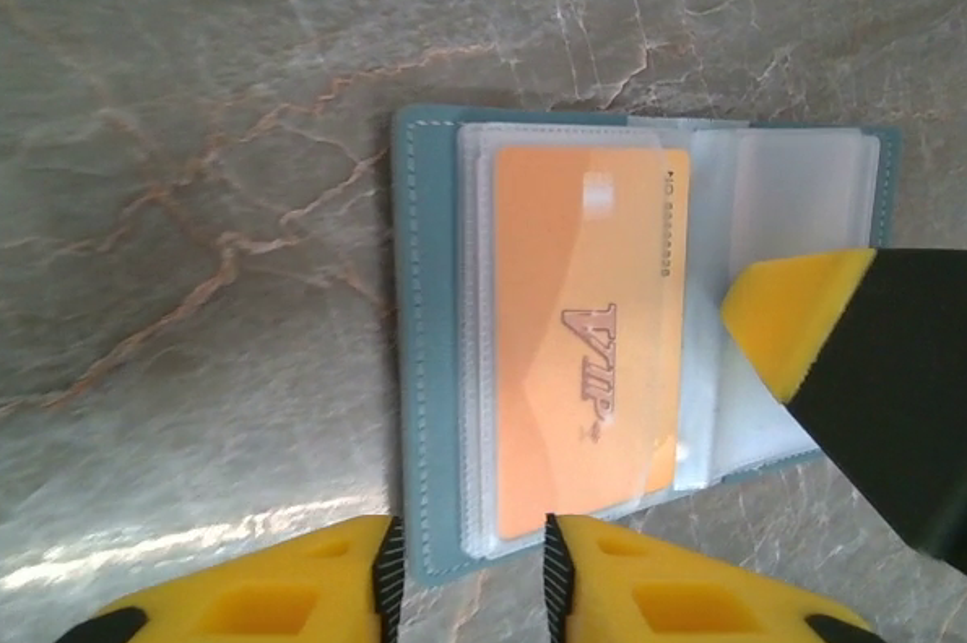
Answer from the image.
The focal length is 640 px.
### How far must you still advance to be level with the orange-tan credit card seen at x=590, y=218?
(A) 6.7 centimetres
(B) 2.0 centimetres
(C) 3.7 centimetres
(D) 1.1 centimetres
A

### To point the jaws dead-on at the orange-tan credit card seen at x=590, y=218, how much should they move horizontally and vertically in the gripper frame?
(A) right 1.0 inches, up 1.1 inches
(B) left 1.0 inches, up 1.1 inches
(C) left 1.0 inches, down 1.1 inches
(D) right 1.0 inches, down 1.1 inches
A

